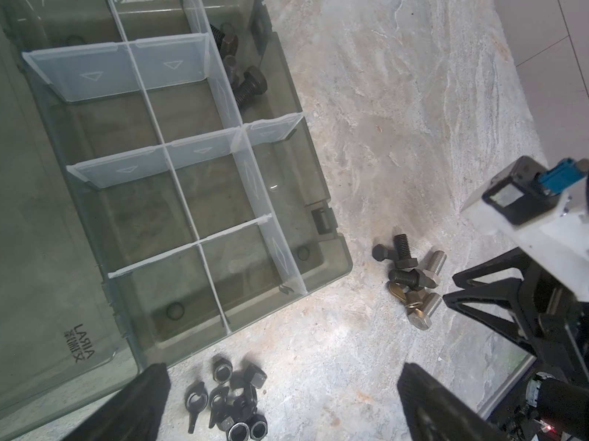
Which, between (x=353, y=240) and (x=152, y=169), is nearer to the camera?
(x=152, y=169)

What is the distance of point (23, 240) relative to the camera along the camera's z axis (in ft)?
0.616

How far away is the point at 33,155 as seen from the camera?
197mm

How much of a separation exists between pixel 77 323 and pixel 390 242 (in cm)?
33.4

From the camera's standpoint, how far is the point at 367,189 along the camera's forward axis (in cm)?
32.5

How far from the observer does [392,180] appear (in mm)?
342

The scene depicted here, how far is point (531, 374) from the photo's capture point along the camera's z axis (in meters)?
0.394

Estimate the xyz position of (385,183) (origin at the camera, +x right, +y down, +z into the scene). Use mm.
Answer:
(122, -44, 338)

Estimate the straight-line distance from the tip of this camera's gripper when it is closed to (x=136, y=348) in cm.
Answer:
14.7

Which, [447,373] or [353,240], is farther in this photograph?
[447,373]

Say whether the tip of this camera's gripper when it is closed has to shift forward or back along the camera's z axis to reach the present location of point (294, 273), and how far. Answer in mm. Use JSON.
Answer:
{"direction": "forward", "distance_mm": 125}

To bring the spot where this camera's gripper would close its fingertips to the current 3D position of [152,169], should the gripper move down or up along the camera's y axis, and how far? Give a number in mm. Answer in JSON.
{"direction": "up", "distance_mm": 97}

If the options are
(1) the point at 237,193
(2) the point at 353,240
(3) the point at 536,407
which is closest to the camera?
(1) the point at 237,193

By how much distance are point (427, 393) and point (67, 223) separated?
0.268 meters

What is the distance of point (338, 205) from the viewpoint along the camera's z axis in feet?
1.001

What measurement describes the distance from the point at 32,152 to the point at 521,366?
67.0cm

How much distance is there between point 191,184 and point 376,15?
1.114 ft

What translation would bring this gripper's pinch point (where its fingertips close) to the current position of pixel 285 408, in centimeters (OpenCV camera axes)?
(-0.5, 13.1, 16.1)

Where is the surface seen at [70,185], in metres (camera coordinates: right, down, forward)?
(-0.159, -0.024, 0.170)

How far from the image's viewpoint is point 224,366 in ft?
0.741

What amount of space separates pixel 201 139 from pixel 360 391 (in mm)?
308

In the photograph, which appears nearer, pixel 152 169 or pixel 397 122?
pixel 152 169

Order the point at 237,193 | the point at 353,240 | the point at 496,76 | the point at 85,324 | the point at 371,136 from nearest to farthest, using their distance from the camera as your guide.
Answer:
the point at 85,324 < the point at 237,193 < the point at 353,240 < the point at 371,136 < the point at 496,76

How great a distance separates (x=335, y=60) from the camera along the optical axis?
32.7 cm

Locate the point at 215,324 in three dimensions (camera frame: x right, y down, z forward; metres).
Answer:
(-0.073, 0.091, 0.222)

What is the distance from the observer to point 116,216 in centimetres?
21.4

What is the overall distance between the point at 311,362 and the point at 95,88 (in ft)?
1.052
